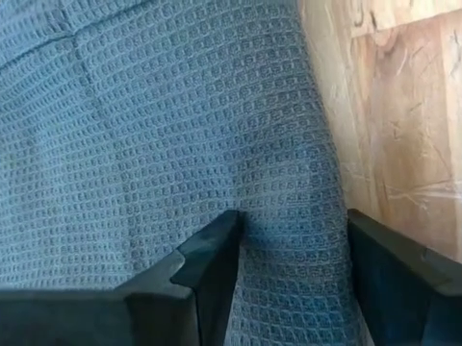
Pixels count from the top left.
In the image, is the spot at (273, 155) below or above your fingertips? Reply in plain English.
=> In the image, the spot at (273, 155) is above the fingertips.
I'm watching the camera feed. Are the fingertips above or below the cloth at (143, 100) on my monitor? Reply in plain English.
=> The fingertips appear below the cloth at (143, 100) in the frame.
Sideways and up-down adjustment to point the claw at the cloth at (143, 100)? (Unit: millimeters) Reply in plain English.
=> 55 mm to the left and 40 mm up in the gripper's own frame.
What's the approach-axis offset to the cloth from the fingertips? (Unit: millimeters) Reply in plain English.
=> About 24 mm.
